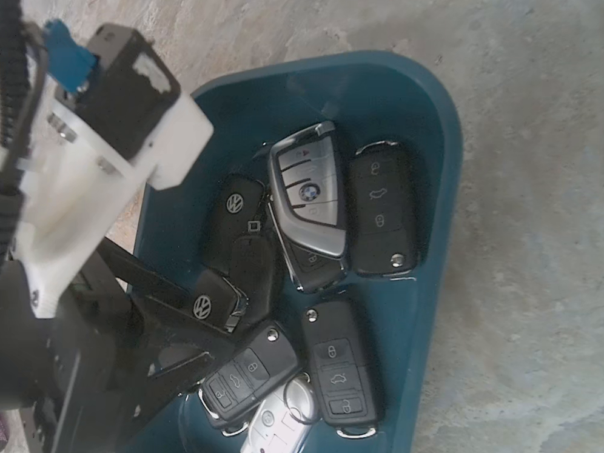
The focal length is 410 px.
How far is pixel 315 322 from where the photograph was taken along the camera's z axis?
0.243 metres

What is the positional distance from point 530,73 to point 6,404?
0.277 metres

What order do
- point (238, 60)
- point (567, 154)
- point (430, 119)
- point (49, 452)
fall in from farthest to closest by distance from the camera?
point (238, 60) > point (567, 154) > point (430, 119) > point (49, 452)

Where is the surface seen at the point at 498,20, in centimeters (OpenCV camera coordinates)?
(9.1, -9.5, 25.7)

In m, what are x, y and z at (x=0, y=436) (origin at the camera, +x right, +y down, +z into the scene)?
(-0.320, 0.212, 0.353)

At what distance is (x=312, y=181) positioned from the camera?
24.5 cm

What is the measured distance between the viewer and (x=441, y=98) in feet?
0.625

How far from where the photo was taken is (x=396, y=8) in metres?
0.280

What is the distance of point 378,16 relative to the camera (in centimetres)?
28.3

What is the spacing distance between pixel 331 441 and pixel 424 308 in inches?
4.47

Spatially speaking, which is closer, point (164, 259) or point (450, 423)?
point (450, 423)

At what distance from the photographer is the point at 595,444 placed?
0.688ft

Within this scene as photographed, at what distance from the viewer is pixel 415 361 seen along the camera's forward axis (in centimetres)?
17.4

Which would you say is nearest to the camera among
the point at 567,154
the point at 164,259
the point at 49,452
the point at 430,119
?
the point at 49,452

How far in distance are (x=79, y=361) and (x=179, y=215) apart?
0.154m

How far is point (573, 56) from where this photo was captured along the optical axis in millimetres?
242

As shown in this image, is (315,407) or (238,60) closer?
(315,407)

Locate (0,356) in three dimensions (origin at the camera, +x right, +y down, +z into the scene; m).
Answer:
(-0.109, 0.044, 0.123)

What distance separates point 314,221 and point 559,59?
0.420 feet

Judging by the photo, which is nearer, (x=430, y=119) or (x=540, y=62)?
(x=430, y=119)

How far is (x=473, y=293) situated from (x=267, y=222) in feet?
0.376

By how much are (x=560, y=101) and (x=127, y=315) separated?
0.218 meters

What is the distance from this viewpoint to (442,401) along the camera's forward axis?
23.1 centimetres
